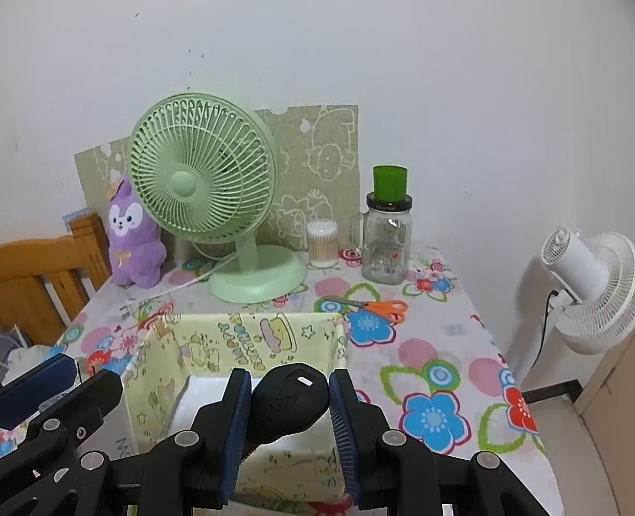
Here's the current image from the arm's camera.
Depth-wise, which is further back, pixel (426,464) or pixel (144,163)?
pixel (144,163)

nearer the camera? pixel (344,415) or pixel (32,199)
pixel (344,415)

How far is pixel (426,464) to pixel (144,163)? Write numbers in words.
forty-two centimetres

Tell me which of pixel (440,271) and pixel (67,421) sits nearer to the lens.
pixel (67,421)

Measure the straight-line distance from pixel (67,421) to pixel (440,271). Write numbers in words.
fifty-seven centimetres

